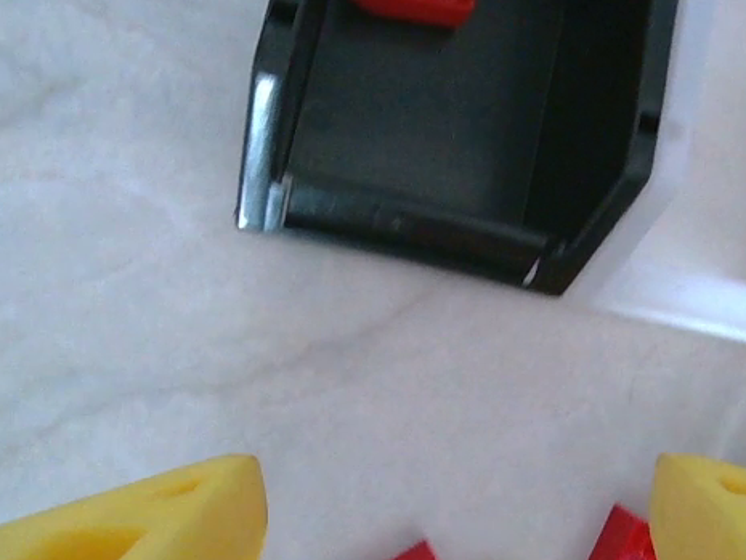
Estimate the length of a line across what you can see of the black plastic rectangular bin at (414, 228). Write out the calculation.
Actual size: about 12.0 cm
Edge pixels: (266, 16), (664, 85)
Size in the image = sqrt((664 - 266)^2 + (85 - 16)^2) = 404 px
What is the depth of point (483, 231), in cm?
21.5
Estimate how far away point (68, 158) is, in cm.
22.3
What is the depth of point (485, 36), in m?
0.262
